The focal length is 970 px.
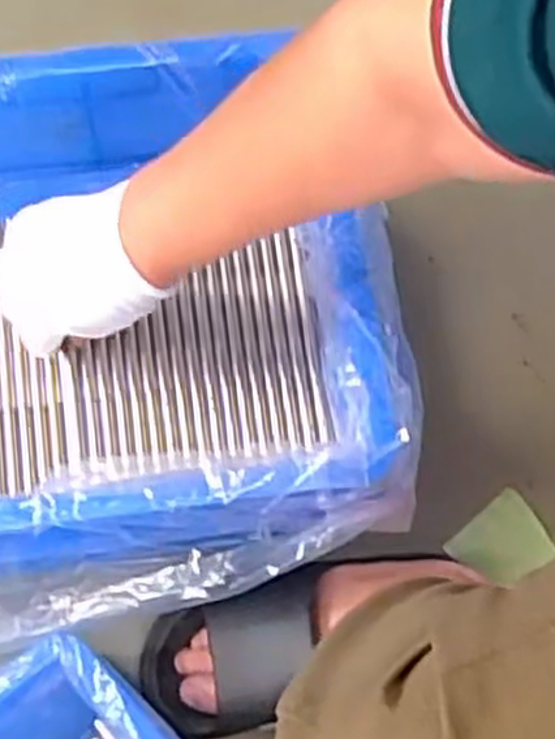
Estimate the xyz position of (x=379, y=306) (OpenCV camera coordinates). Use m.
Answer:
(0.061, -0.036, 0.594)

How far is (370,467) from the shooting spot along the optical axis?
0.555 meters

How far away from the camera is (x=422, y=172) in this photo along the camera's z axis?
408 millimetres

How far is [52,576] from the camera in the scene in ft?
2.051

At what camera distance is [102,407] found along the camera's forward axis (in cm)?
63.1

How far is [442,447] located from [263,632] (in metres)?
0.240

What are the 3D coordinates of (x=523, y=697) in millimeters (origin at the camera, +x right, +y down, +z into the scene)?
(76, 103, 299)

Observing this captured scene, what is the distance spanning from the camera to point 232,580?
0.596m

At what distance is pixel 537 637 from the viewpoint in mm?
315

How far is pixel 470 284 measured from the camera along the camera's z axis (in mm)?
797

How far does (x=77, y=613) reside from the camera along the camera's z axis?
613 millimetres

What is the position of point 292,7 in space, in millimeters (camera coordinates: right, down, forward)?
(15, -434, 1225)

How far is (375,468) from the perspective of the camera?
557 mm
